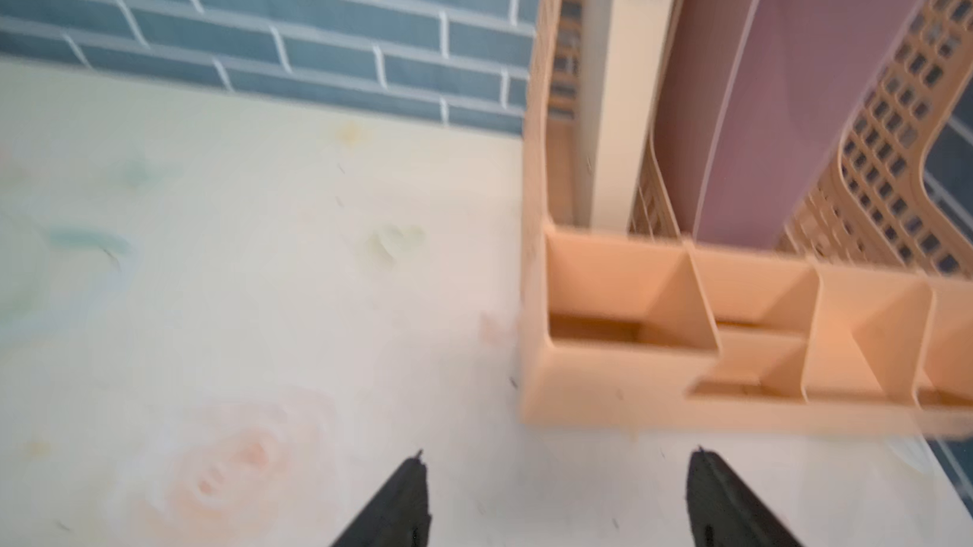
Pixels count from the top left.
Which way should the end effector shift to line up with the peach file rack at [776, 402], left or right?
Right
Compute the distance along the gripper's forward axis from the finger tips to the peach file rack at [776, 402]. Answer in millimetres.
About 102 mm
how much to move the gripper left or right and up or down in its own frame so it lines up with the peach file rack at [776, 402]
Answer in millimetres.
Right 129 mm / down 92 mm
